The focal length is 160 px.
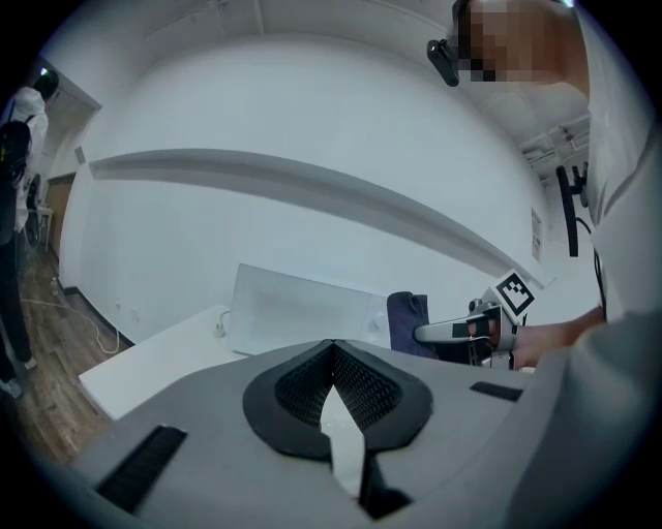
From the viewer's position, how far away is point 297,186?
0.801m

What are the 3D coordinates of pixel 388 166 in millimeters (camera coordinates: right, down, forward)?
(284, -494, 692)

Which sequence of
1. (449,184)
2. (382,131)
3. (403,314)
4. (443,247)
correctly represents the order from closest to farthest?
(403,314) < (382,131) < (449,184) < (443,247)

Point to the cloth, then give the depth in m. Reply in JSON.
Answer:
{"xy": [409, 321], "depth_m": 0.219}

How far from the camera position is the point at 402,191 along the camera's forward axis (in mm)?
703

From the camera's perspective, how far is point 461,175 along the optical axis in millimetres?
769

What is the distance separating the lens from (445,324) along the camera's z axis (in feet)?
0.598

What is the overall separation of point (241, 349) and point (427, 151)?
4.204ft

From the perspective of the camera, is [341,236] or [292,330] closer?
[292,330]

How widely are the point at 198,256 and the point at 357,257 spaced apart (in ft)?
2.996

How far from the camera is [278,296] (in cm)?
38.1

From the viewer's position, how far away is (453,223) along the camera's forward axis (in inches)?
31.11

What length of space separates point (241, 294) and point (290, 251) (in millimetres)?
466

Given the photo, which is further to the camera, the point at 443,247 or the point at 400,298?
the point at 443,247

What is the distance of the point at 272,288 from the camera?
1.237 ft

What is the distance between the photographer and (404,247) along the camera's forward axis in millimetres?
888

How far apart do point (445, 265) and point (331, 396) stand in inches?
40.99

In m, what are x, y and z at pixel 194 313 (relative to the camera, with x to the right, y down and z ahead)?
(-0.815, 0.296, 0.729)
